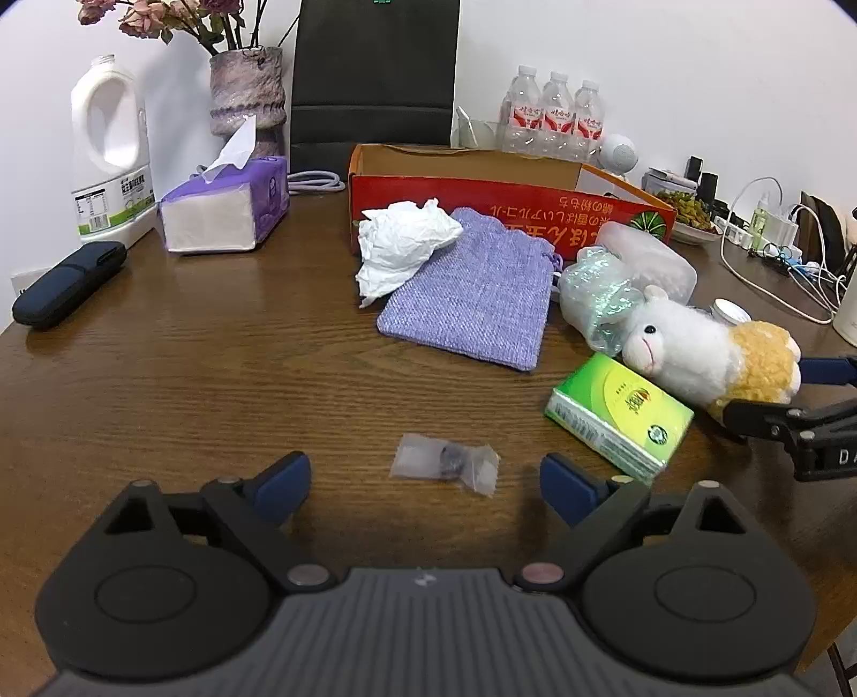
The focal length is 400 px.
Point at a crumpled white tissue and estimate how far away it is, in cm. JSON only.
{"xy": [402, 244], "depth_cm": 24.0}
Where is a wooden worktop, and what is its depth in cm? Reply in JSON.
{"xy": [188, 365], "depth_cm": 20.8}
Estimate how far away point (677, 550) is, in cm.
5.7
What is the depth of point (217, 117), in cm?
49.4
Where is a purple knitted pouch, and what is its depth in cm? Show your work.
Pixel: (477, 290)
Opposite edges: (420, 269), (549, 304)
Size in pixels = √((549 − 420)² + (304 − 269)²) = 134 px
Physical size ≈ 8.7 cm
Depth = focal length × physical size ÷ size in pixels = 400 × 8.7 ÷ 134 = 26.0 cm
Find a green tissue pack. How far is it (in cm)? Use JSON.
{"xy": [619, 416], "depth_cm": 17.0}
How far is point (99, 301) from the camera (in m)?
0.262
